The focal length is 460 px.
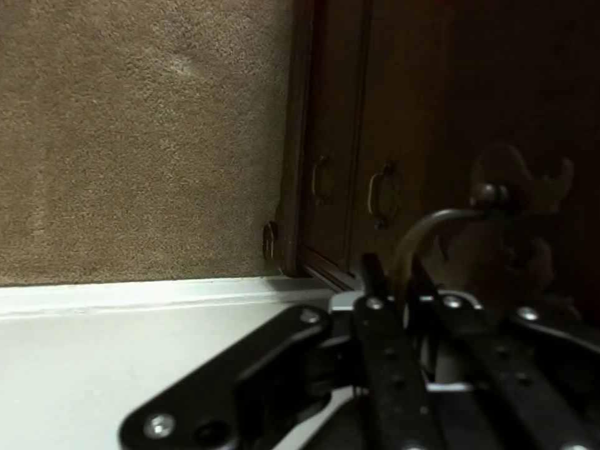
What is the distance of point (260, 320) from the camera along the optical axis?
0.717m

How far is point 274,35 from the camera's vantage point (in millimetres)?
787

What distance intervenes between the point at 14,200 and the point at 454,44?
0.651 metres

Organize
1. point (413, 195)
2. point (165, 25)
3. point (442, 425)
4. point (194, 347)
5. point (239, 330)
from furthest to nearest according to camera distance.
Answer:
point (165, 25)
point (239, 330)
point (194, 347)
point (413, 195)
point (442, 425)

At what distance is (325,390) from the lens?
12.3cm

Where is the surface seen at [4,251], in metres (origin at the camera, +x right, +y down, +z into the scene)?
(-0.452, 0.041, 0.710)

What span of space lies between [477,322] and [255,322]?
61.9cm

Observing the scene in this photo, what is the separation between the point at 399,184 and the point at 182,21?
0.477 meters

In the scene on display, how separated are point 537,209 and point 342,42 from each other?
542mm

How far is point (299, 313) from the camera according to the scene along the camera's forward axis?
0.120m

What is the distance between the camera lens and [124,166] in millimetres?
745

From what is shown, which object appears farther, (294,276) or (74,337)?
(294,276)

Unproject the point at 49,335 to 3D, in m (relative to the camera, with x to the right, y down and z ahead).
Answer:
(-0.335, 0.148, 0.619)

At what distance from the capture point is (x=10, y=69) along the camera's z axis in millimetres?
668

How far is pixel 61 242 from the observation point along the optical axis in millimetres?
735

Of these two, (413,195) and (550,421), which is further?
(413,195)

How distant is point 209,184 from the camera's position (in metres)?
0.798
